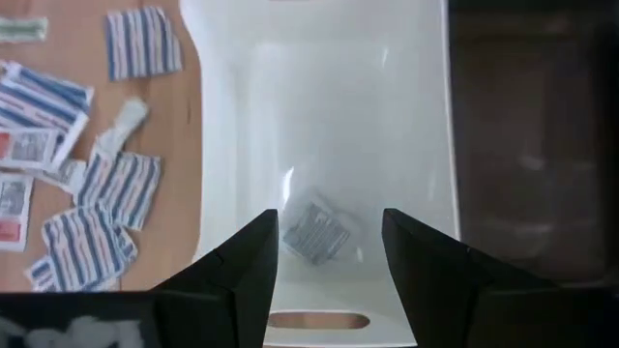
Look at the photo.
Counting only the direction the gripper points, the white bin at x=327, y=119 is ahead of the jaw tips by 14.0 centimetres.
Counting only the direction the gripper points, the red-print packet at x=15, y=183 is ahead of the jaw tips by 14.0 centimetres.
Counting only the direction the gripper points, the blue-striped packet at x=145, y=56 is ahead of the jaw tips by 17.4 centimetres.
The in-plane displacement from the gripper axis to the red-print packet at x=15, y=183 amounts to 24.9 centimetres to the left and 4.2 centimetres down.
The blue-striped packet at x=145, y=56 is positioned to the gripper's left.
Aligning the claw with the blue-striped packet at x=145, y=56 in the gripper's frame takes 14.2 centimetres to the left and 5.5 centimetres up.
